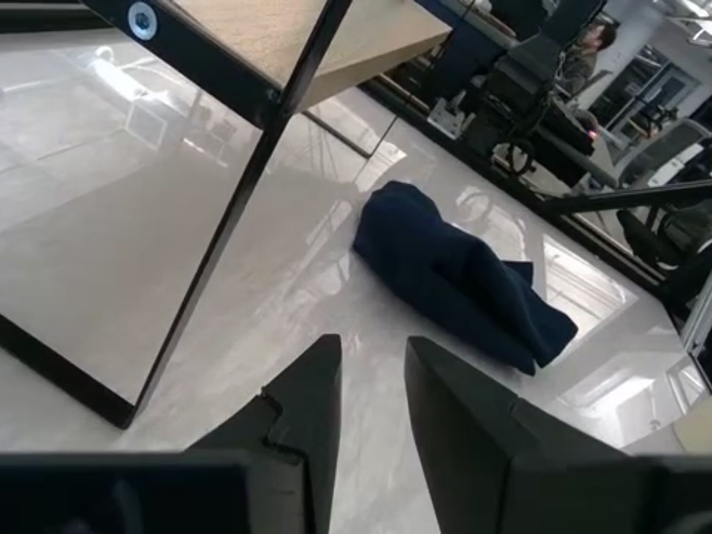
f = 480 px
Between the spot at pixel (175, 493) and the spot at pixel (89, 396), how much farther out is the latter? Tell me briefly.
5.5 in behind.
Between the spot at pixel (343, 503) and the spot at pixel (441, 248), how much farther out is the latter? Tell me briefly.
5.7 in behind.
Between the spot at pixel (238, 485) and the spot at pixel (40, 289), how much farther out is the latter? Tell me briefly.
6.5 in behind.
